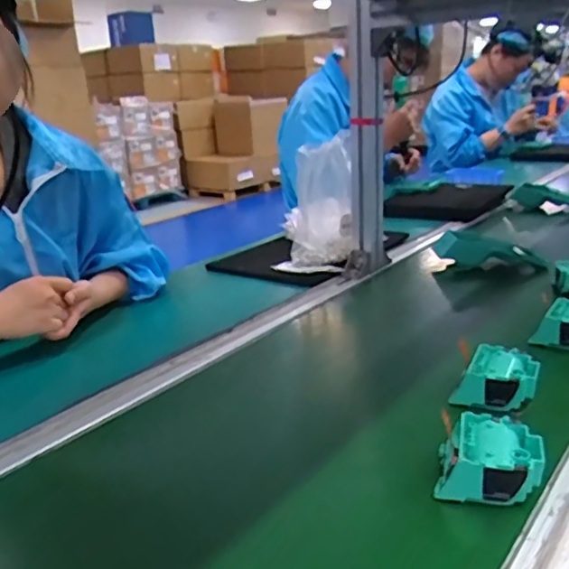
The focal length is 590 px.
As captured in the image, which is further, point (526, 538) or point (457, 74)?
point (457, 74)

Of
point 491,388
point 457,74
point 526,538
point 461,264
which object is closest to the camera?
point 526,538

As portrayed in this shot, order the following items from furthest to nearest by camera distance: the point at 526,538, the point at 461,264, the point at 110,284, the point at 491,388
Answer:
the point at 461,264
the point at 110,284
the point at 491,388
the point at 526,538

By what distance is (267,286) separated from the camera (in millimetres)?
1011

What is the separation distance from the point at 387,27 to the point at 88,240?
57.3 centimetres

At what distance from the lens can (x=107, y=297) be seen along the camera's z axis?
0.91 meters

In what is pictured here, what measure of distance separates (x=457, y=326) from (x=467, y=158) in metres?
1.83

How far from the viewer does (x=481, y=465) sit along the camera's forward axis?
455mm

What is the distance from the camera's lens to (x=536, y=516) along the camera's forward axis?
0.45 m

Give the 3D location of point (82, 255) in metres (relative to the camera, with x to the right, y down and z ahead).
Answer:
(-0.315, -0.046, 0.924)

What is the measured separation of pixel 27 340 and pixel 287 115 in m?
1.15

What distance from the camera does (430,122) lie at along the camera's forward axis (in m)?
2.67

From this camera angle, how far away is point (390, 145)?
1.63 meters

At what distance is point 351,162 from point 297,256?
0.19m

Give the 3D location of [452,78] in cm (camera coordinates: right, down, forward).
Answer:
(71.7, -88.4, 253.5)

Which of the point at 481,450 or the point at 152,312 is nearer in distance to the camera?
the point at 481,450

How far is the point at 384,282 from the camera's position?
1080 millimetres

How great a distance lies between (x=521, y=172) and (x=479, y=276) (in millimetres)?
1481

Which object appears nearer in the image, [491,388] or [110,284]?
[491,388]

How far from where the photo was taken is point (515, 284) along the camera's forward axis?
41.29 inches

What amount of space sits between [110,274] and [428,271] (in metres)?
0.55

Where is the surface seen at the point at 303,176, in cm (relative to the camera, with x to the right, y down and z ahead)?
(3.2, -18.9, 103.7)

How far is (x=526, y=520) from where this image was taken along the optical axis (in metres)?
0.46
